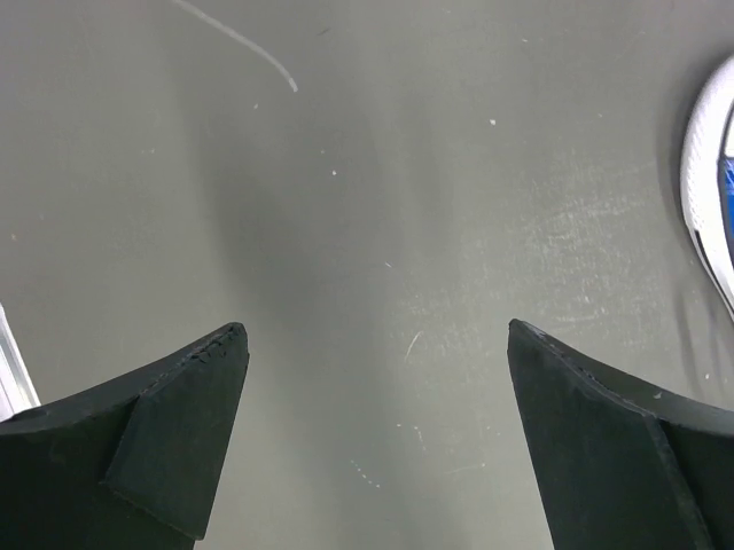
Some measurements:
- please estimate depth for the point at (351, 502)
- 321 millimeters.
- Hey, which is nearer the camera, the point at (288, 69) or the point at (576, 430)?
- The point at (576, 430).
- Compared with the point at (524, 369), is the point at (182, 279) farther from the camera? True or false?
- True.
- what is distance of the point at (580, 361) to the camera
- 107 millimeters.
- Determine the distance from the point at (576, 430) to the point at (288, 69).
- 259 millimeters.
